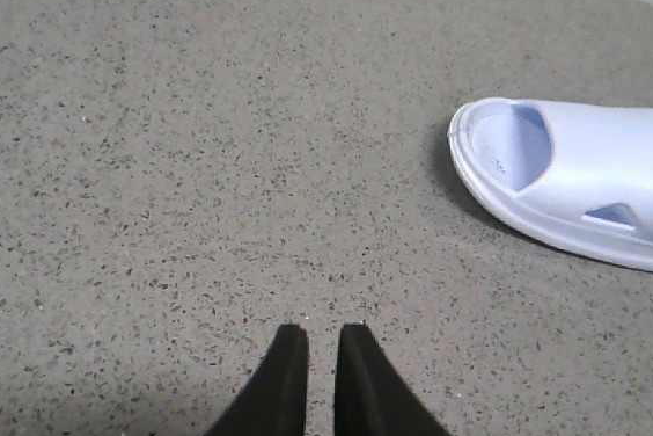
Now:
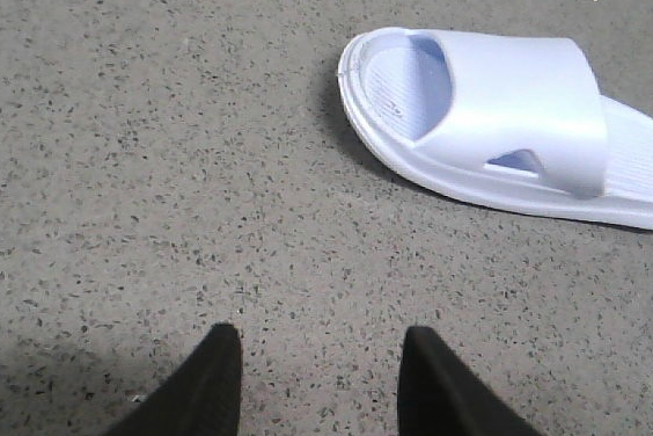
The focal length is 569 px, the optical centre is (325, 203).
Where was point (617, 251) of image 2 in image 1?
out of view
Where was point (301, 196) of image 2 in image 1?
[414, 234]
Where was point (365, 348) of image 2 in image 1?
[470, 366]
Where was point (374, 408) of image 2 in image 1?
[478, 418]
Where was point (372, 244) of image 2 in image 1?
[476, 279]
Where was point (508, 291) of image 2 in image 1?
[607, 334]
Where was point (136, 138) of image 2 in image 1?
[284, 180]
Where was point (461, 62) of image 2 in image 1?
[559, 125]
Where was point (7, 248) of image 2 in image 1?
[192, 255]
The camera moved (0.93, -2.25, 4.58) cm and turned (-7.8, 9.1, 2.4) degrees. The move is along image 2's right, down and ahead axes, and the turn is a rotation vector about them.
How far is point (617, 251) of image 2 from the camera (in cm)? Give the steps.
In image 1: out of view, so can't triangulate
Depth ≈ 32.1 cm
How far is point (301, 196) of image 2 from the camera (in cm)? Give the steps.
In image 1: (414, 234)
Lens distortion: small
Without the rotation = (414, 234) rotated by (7.8, -9.1, -2.4) degrees = (322, 155)
Disparity in y = 155 - 196 = -41 px
Pixels from centre = 155 - 203 = -48 px
Depth = (focal length · move down - pixels from centre · move ahead) / disparity = (569 · (-2.25) - (-48) · 4.58) / (-41) = (-1280.25 - (-219.84)) / (-41) = -1060.41 / (-41) = 25.9 cm
